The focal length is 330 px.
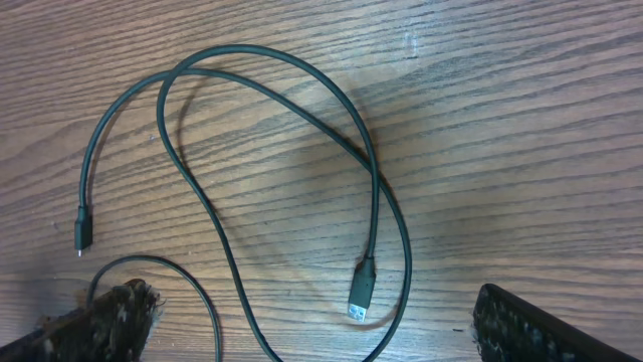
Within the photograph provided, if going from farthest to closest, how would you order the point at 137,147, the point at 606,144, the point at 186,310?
the point at 186,310, the point at 137,147, the point at 606,144

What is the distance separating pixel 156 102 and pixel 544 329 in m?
0.23

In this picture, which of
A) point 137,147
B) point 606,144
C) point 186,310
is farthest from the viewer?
point 186,310

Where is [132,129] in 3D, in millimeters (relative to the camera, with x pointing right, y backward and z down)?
(-131, -227, -35)

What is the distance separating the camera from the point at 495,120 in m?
0.18

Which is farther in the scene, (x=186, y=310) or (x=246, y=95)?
(x=186, y=310)

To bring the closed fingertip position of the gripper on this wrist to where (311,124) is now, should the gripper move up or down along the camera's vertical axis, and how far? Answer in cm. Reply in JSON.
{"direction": "up", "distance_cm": 6.9}

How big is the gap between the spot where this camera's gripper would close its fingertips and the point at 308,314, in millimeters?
152

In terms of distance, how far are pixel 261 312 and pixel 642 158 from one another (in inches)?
9.83

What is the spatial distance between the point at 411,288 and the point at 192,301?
165 millimetres

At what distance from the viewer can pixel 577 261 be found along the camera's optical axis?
189 mm

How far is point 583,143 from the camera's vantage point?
0.17m

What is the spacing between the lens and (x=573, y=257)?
0.19 m

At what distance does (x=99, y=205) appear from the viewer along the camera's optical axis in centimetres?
24.8

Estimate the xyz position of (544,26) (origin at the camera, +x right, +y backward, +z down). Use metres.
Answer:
(0.116, -0.166, -0.079)

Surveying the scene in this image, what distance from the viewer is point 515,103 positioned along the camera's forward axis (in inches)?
6.96

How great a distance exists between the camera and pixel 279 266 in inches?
9.02

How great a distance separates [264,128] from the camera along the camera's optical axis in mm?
208

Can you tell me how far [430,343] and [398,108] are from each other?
0.520 feet

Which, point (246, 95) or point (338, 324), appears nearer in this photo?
point (246, 95)

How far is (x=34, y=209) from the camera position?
0.26m

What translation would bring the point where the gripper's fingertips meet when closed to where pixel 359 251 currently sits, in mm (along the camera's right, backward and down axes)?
(27, -120, 13)

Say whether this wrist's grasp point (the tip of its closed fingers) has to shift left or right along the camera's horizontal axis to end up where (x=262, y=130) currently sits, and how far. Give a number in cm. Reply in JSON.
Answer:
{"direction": "left", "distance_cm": 3.6}

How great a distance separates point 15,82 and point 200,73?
150 mm

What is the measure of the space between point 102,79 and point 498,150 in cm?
25.9

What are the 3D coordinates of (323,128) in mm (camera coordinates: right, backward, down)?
(3, -199, -31)

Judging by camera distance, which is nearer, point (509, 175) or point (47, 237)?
point (509, 175)
